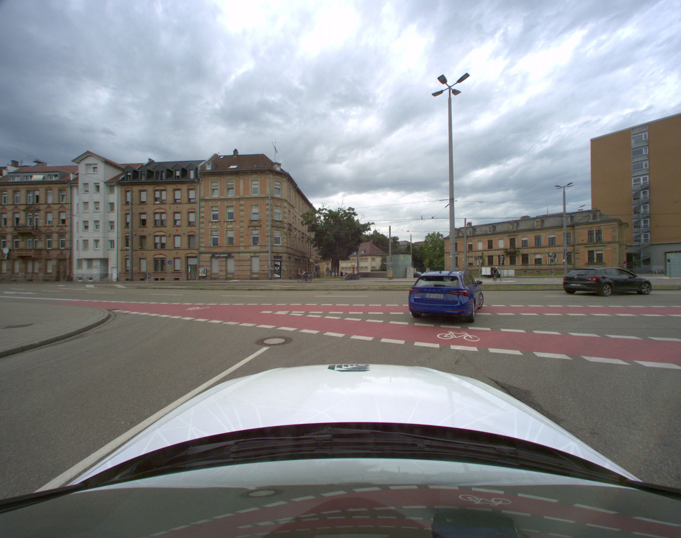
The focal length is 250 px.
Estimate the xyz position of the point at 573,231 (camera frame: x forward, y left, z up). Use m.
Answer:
(54.93, -49.32, 7.66)

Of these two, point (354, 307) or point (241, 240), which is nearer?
point (354, 307)

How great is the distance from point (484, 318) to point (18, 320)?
49.3 feet

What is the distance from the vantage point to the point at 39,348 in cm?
560

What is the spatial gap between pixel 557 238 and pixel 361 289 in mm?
61852

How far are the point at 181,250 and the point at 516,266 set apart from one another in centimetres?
7110

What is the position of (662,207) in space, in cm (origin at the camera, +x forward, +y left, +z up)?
(6277, -7810, 1457)

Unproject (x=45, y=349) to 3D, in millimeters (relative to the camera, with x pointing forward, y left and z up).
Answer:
(5494, 6461, -1741)

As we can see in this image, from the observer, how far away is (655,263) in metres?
63.7

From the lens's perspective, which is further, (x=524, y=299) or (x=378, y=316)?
(x=524, y=299)

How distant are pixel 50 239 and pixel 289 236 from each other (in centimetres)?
3573

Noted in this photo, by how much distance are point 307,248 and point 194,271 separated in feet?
67.5

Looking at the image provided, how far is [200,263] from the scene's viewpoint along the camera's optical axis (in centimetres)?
3660

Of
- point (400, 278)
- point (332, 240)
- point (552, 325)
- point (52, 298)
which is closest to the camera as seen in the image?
point (552, 325)

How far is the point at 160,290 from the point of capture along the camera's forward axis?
1987 centimetres

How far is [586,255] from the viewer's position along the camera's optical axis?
5285 centimetres

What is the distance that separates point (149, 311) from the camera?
33.5 feet

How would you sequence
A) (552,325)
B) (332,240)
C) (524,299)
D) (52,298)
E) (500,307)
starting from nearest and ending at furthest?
(552,325)
(500,307)
(524,299)
(52,298)
(332,240)

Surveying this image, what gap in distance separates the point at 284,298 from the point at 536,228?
67.4 metres

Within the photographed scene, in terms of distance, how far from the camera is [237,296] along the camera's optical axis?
49.4 feet

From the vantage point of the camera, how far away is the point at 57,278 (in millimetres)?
38238

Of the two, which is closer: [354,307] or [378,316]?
[378,316]

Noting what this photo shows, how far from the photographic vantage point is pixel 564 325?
6.73 meters
